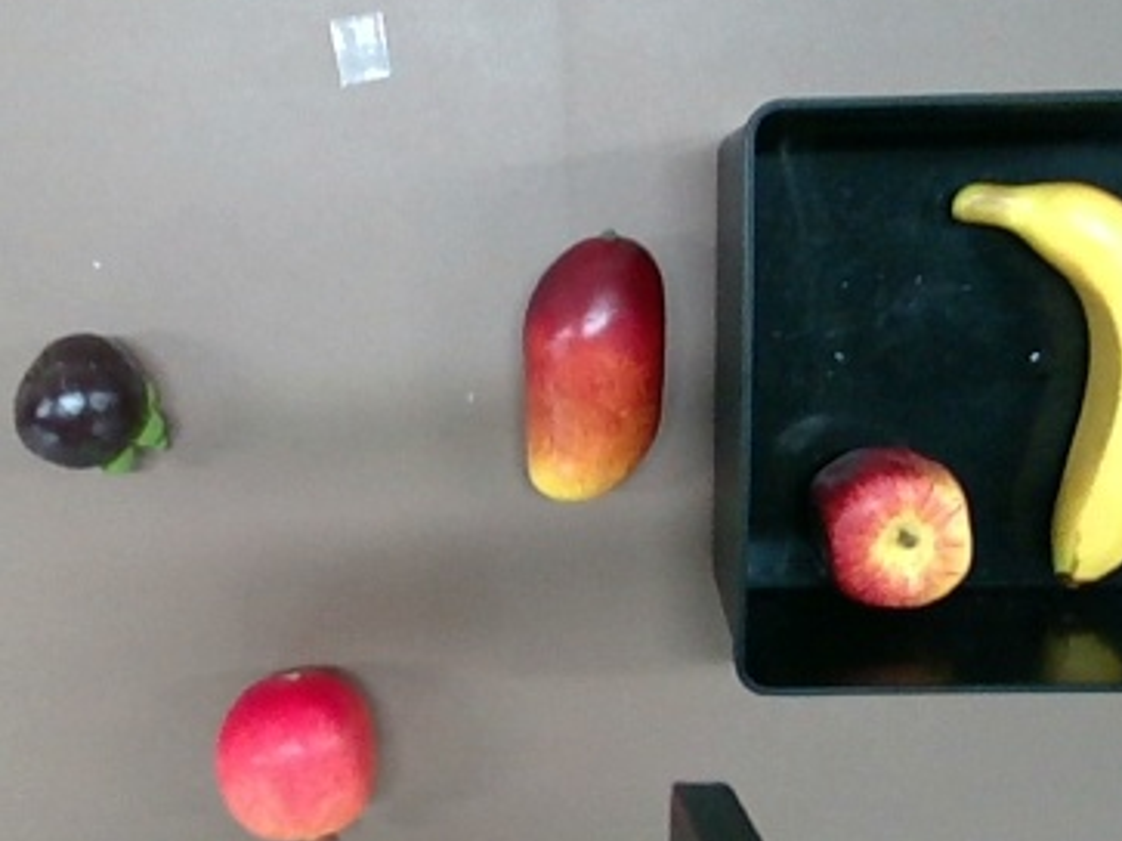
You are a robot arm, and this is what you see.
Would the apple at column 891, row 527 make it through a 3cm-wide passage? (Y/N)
N
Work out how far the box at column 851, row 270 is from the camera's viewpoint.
55.6cm
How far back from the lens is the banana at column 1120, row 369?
52.0cm
